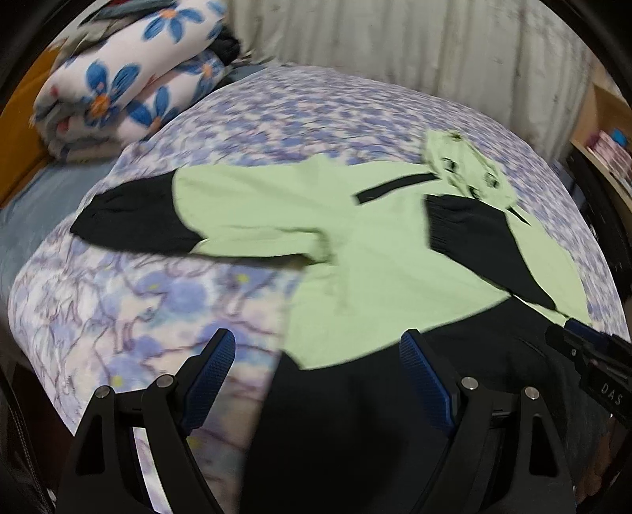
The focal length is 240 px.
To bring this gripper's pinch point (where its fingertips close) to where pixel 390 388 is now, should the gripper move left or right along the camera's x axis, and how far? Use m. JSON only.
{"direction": "right", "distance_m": 0.060}

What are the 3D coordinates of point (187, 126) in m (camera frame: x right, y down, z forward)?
(-0.314, -0.347, 0.464)

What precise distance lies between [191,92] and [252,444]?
855 mm

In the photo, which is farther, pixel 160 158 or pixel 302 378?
pixel 160 158

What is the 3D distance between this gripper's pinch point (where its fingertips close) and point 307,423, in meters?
0.074

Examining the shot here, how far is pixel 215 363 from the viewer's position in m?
0.089

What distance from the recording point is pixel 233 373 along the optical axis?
169mm

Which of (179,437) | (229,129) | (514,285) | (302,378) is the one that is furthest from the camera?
(229,129)

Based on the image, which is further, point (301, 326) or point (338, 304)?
point (338, 304)

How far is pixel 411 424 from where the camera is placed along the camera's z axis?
5.92 inches

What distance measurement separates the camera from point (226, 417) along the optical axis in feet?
0.464

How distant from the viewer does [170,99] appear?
469 mm

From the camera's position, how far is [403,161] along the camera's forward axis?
1.410 ft

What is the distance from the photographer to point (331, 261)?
23.9 centimetres

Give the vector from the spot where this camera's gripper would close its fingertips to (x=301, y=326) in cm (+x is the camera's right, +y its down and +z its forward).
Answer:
(-1.0, 1.2, 6.1)

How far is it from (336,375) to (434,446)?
0.345ft

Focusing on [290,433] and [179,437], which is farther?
[290,433]

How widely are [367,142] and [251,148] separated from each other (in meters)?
0.240

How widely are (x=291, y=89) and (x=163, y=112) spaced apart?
0.411 m

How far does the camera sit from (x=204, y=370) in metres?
0.078

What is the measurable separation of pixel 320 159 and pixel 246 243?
7.83 inches

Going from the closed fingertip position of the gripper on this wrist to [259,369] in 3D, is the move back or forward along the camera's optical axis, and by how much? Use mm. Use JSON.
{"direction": "forward", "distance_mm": 49}

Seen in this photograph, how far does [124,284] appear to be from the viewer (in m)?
0.203

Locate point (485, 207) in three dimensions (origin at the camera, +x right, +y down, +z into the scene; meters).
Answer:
(0.304, -0.108, 0.345)

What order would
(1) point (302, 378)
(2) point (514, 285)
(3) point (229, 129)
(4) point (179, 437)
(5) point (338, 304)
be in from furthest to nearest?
(3) point (229, 129)
(2) point (514, 285)
(5) point (338, 304)
(1) point (302, 378)
(4) point (179, 437)

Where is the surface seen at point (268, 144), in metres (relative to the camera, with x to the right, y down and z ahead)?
(-0.090, -0.241, 0.427)

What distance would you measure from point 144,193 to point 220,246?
0.191 metres
